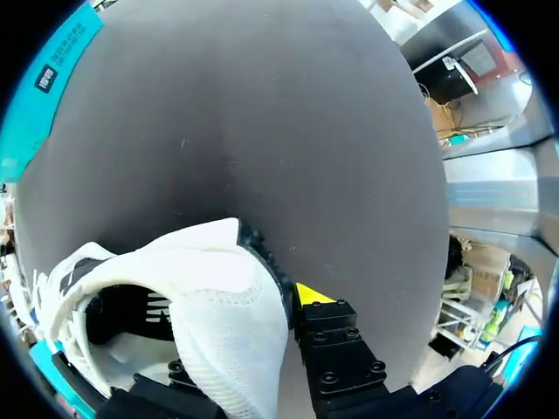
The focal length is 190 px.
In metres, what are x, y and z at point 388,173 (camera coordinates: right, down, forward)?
(0.123, -0.045, 0.176)

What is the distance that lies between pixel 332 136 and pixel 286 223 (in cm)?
9.6

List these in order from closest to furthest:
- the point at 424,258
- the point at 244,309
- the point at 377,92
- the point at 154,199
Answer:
the point at 244,309 < the point at 154,199 < the point at 377,92 < the point at 424,258

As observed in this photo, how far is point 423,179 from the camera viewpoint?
187 mm

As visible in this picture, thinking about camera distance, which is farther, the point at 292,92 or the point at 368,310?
the point at 368,310

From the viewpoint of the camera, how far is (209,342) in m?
0.051

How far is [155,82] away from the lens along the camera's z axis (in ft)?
0.430

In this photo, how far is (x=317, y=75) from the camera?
0.520ft

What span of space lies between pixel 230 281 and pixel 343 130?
0.559 feet

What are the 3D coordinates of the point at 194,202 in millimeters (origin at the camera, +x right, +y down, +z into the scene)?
(-71, -10, 147)

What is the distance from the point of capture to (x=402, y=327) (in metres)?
0.197

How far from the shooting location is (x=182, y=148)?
0.143 metres

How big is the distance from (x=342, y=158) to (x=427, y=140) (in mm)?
166

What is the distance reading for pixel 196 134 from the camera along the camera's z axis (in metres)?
0.144

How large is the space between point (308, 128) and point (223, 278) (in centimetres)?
14.9

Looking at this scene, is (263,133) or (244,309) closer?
(244,309)

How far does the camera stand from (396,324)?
0.635ft

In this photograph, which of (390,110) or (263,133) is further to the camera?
(390,110)

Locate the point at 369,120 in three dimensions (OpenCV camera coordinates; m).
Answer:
(0.104, -0.106, 0.170)

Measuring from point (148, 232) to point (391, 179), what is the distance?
256 millimetres

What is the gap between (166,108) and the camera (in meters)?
0.137

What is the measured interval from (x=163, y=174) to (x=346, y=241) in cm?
18.3

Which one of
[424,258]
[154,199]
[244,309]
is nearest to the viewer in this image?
[244,309]
